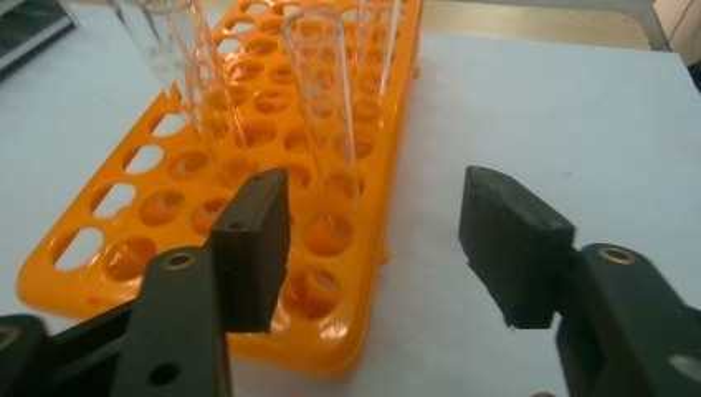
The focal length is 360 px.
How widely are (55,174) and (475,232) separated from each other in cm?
25.0

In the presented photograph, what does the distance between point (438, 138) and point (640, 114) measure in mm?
132

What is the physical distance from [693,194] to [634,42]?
0.194m

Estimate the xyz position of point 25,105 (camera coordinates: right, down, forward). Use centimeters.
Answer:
(-23.8, -6.8, 26.2)

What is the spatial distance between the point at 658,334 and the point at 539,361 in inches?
4.38

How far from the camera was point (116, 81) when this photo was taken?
0.903 ft

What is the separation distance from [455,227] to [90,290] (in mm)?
158

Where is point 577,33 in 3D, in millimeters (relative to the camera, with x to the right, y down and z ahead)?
(207, -149, 324)

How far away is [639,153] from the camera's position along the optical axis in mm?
212

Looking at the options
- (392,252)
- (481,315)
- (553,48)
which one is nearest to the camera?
(481,315)

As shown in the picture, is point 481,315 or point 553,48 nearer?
point 481,315

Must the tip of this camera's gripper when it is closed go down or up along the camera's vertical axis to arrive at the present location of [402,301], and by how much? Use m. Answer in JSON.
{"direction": "down", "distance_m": 0.041}

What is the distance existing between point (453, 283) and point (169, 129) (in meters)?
0.160

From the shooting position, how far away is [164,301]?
0.060 meters

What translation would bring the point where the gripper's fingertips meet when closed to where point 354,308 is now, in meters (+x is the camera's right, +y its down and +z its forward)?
(-0.007, 0.028, 0.001)

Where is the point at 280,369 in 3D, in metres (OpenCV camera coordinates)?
(-0.029, 0.071, 0.149)

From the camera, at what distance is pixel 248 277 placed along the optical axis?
2.95 inches

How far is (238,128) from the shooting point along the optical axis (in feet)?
0.540

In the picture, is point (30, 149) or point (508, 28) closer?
point (30, 149)

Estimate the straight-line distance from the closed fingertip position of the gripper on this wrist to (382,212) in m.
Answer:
0.025

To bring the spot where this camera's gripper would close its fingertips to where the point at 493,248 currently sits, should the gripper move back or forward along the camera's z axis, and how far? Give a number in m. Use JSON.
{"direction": "back", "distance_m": 0.025}

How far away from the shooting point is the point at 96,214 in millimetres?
152

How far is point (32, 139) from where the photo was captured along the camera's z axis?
0.786 feet

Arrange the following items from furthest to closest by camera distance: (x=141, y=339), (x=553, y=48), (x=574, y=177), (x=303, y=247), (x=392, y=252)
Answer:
(x=553, y=48) → (x=574, y=177) → (x=392, y=252) → (x=303, y=247) → (x=141, y=339)

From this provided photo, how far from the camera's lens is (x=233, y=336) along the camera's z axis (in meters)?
0.112

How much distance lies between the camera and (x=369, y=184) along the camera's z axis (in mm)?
142

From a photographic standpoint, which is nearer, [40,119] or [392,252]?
[392,252]
